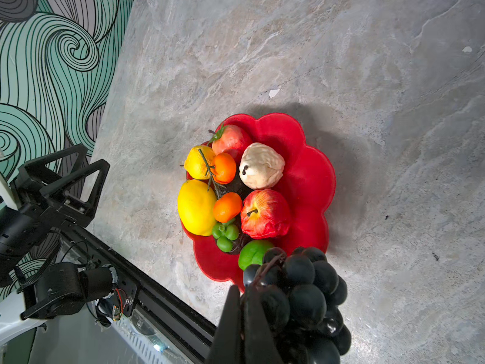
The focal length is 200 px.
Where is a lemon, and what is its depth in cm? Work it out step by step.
Position in the image: (195, 200)
Edges: (197, 180), (197, 234)
Span in pixels = 234 - 180 = 54 px
Real span: about 8.1 cm
Depth = focal length * real span / span in pixels = 200 * 8.1 / 54 = 30.0 cm
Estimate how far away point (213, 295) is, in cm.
36.5
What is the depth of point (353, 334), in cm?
26.3
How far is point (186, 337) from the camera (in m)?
0.372
